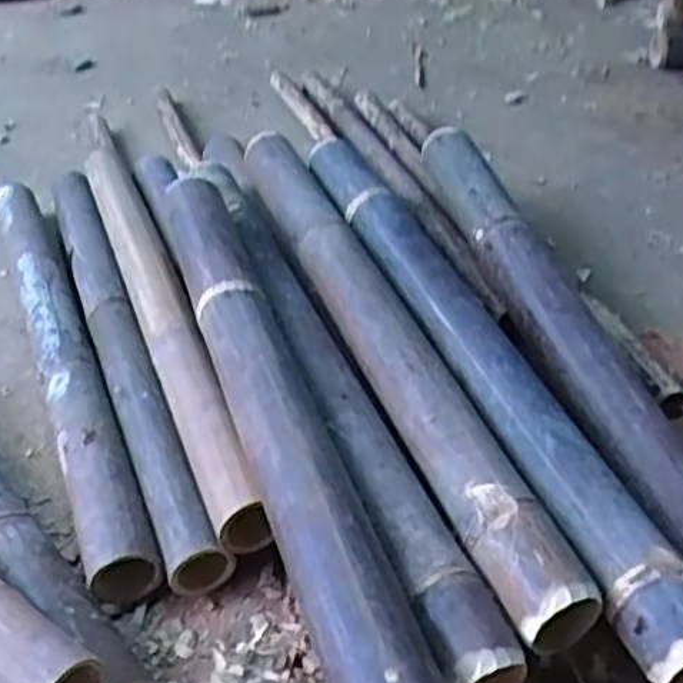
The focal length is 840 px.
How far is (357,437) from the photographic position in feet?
2.042

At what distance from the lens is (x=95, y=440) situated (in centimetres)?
70.0

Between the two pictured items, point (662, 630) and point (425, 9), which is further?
point (425, 9)

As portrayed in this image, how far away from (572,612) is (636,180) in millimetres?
649

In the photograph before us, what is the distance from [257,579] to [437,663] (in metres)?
0.198

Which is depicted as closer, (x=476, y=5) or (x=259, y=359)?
(x=259, y=359)

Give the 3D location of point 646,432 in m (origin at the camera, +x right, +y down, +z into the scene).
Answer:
(0.226, 0.067, 0.625)

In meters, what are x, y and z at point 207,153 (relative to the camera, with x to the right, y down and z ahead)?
(-0.171, -0.240, 1.077)

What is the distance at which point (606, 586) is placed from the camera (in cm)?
52.7

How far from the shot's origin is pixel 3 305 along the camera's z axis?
37.26 inches

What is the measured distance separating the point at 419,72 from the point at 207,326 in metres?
0.958

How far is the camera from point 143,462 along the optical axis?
68.9 centimetres

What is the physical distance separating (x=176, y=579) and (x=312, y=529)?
0.149m

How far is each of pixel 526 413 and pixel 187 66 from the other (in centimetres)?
106.1

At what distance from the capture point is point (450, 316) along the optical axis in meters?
0.704

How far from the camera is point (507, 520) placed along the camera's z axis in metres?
0.543

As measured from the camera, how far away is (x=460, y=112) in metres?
1.258

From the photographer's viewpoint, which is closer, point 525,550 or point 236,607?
point 525,550

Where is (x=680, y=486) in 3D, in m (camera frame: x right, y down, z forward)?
(0.237, 0.101, 0.589)

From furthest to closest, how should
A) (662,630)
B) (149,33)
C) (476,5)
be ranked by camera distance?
(476,5)
(149,33)
(662,630)

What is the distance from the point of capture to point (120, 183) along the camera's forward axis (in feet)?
3.278

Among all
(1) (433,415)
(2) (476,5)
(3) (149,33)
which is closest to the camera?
(1) (433,415)

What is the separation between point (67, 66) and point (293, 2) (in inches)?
20.04
